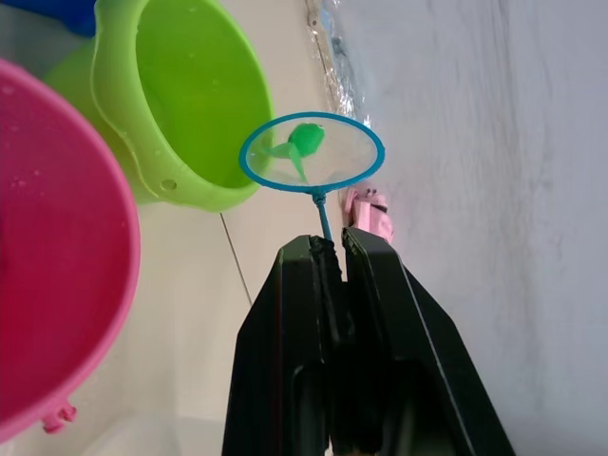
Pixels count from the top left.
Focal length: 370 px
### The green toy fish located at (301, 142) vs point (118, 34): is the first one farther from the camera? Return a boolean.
True

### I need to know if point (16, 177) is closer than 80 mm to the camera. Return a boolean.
False

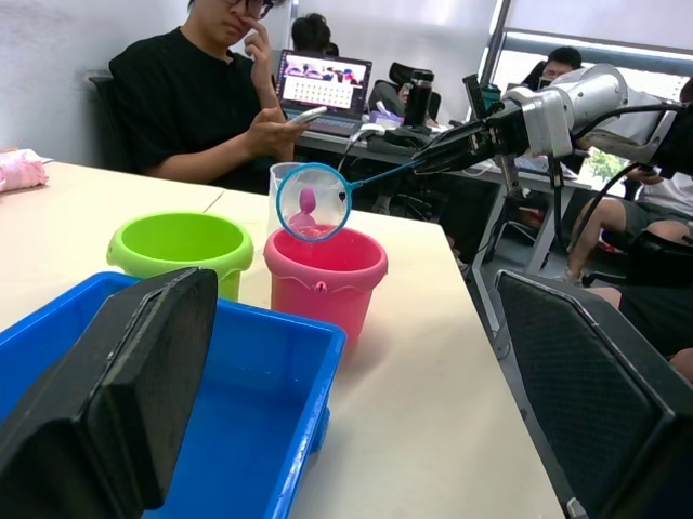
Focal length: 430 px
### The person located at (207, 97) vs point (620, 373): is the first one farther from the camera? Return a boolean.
True

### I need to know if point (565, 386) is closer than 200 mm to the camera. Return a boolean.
True

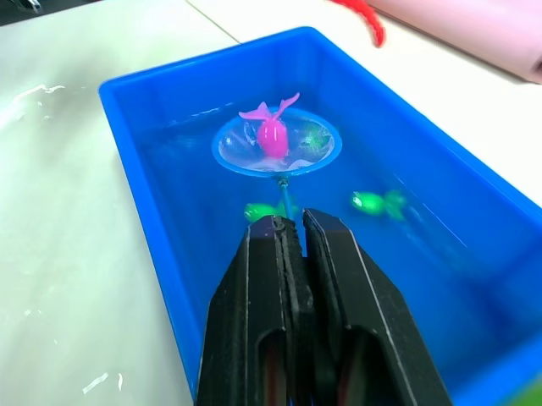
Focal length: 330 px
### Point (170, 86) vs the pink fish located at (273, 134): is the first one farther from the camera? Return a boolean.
True

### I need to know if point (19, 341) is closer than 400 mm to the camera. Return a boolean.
True

